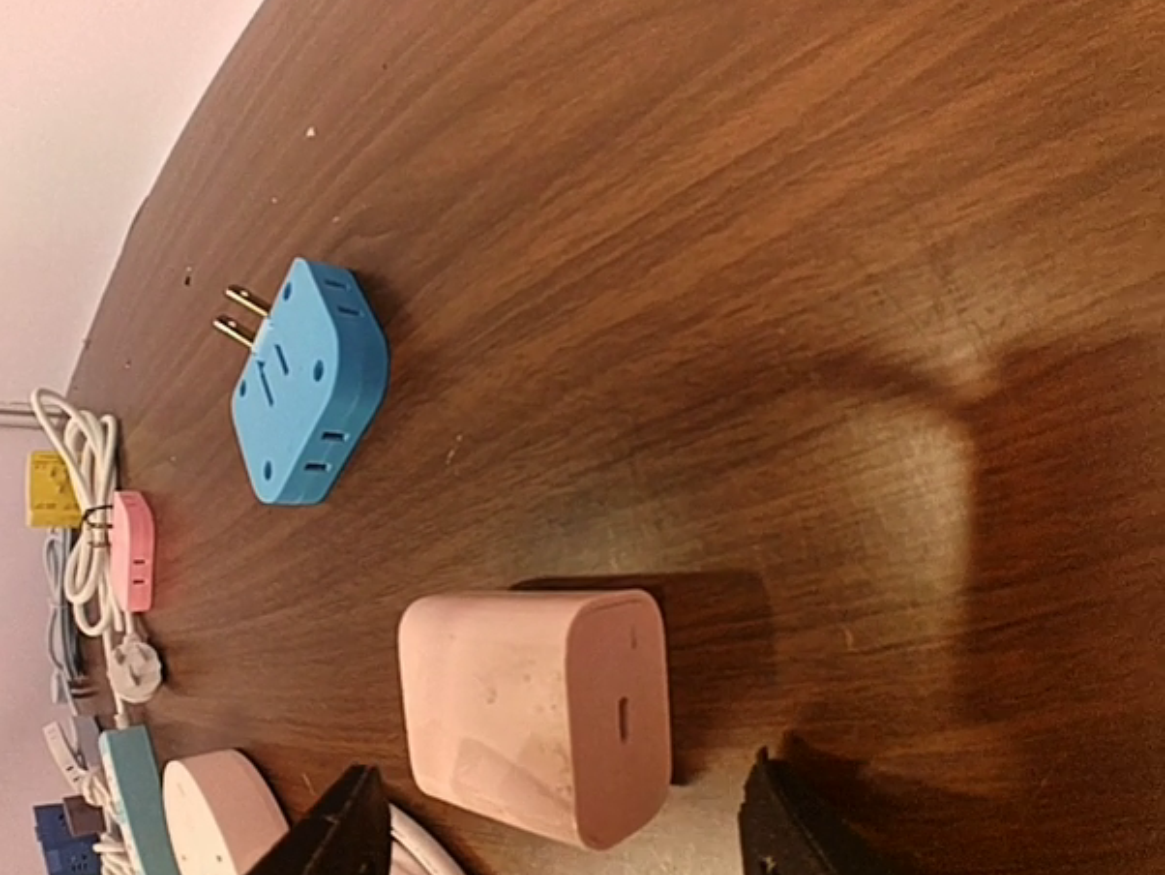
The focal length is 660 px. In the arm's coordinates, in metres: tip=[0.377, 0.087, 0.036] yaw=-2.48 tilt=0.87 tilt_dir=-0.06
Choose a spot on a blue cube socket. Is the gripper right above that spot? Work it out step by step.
Blue cube socket: pixel (310, 388)
Spot straight below the gripper: (565, 802)
Gap right in the picture ≈ -0.093 m
Gap up in the picture ≈ 0.081 m
Picture right, in the arm's axes = (cos(yaw), sin(yaw)) = (cos(-2.48), sin(-2.48)) = (-0.789, -0.614)
Picture up, in the arm's axes = (-sin(yaw), cos(yaw)) = (0.614, -0.789)
Move = gap right * picture right + gap up * picture up = -0.093 * (-0.789, -0.614) + 0.081 * (0.614, -0.789) = (0.123, -0.007) m
Target = tip + move = (0.377, 0.087) + (0.123, -0.007) = (0.500, 0.080) m
Length of the move = sqrt(0.123^2 + (-0.007)^2) = 0.123 m
Lined up (within 0.02 m)? 0.123 >= 0.02, so no
